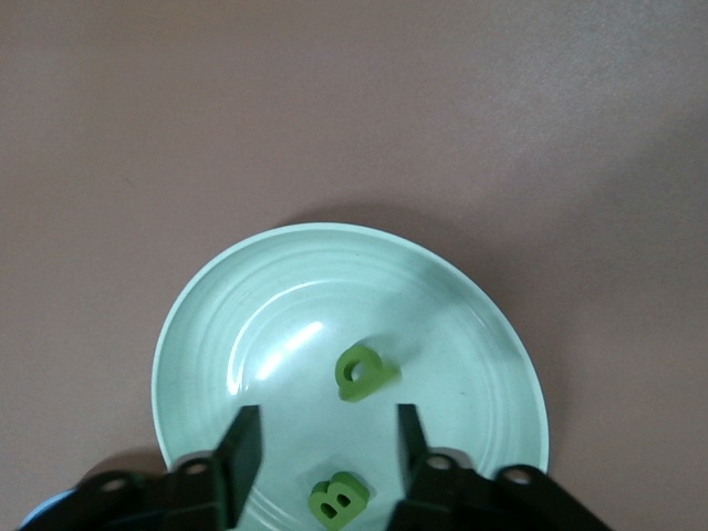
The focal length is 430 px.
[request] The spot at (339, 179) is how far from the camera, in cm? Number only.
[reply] 22
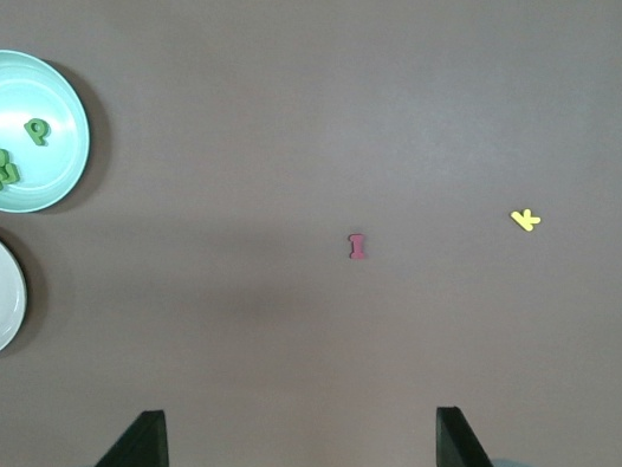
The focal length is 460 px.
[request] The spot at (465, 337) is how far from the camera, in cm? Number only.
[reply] 61
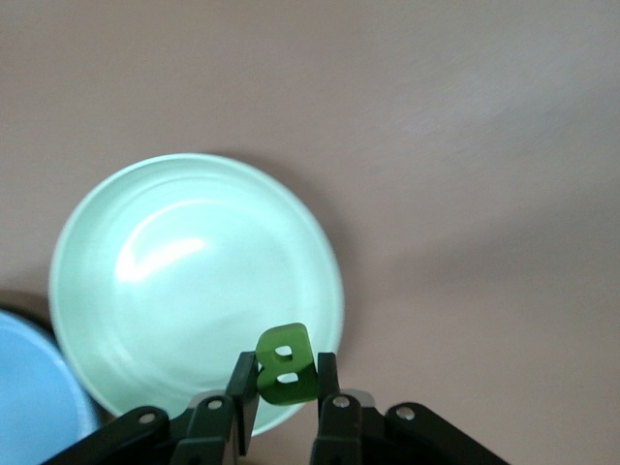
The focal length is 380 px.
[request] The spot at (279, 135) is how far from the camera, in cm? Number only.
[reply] 26
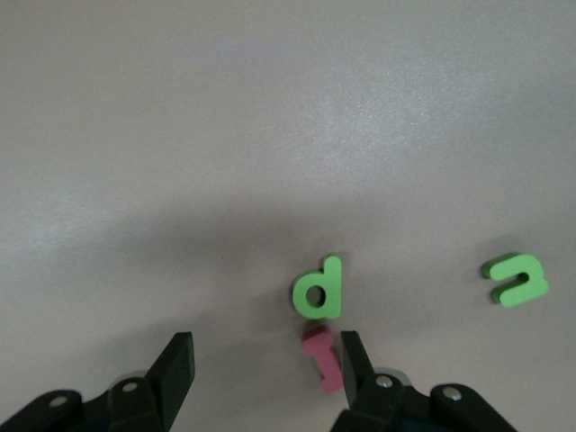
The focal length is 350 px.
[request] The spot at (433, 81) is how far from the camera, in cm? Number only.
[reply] 17
